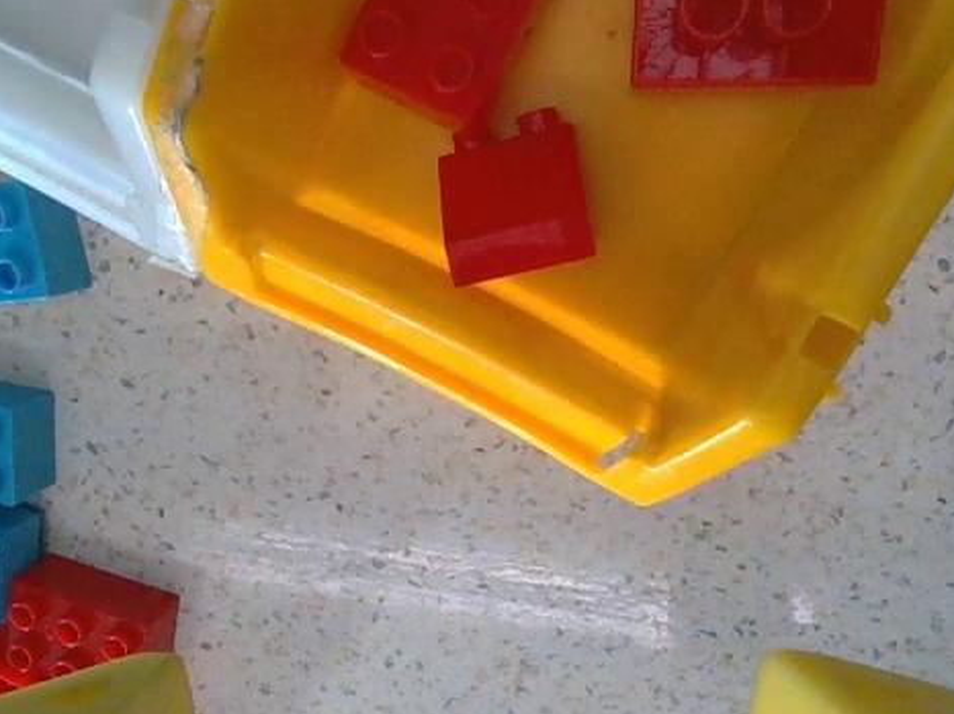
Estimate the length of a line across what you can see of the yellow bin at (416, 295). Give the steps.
Actual size ≈ 13.4 cm
Edges: (177, 200), (950, 200)
Size in pixels = 950 - 177 = 773 px
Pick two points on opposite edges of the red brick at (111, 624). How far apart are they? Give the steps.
Actual size ≈ 5.0 cm
Edges: (8, 611), (175, 633)
Size in pixels = √((175 - 8)² + (633 - 611)²) = 168 px
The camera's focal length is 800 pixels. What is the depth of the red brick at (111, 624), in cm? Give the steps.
Depth = focal length · actual size / size in pixels = 800 · 5.0 / 168 = 23.8 cm
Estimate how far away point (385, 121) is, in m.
0.200
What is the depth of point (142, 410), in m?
0.243
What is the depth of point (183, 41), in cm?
12.9
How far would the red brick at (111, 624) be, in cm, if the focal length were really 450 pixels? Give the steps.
Depth = focal length · actual size / size in pixels = 450 · 5.0 / 168 = 13.4 cm
